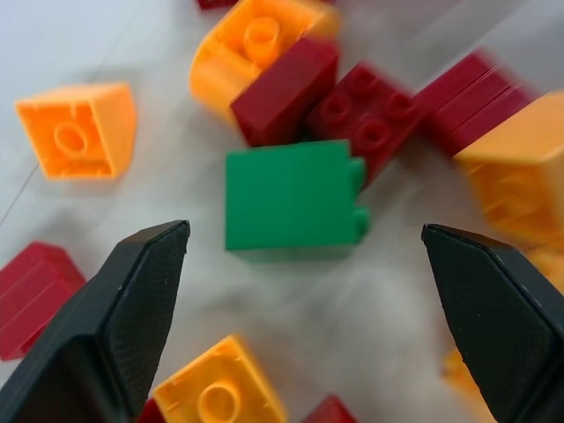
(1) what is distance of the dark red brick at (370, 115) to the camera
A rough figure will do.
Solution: I'd say 5 inches.
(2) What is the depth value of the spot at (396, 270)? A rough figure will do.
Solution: 5 inches or so.
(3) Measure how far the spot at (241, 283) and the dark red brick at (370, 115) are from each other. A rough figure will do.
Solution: It comes to 3 inches.
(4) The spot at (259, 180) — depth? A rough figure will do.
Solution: 4 inches, roughly.
